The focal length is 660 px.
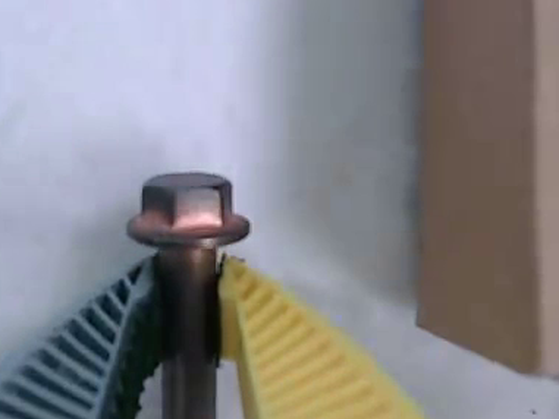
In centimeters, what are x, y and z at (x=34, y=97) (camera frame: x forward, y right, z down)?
(14.5, -5.5, -2.5)

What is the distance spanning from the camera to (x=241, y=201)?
0.149m

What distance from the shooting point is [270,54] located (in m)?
0.151

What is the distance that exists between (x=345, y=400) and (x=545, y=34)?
0.066 meters

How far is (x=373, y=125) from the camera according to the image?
0.507 feet

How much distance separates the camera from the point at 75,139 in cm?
14.6

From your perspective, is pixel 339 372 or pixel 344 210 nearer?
pixel 339 372

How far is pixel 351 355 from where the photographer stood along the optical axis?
10.4cm

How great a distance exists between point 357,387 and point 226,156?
6.8cm

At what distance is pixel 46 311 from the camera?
143mm

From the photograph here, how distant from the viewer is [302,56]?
15.3 cm

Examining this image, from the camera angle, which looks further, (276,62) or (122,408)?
(276,62)

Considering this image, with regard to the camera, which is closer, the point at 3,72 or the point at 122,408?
the point at 122,408

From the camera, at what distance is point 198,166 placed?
14.9 cm

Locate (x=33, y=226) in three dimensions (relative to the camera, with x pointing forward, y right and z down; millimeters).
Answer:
(143, -55, 4)

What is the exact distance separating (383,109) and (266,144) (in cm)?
2.9

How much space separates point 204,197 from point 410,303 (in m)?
0.064

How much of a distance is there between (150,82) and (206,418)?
0.240 feet

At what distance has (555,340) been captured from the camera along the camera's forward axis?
0.354ft

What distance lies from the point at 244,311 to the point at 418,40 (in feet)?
0.264

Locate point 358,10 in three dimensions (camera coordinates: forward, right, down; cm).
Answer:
(15.4, 1.8, -4.6)
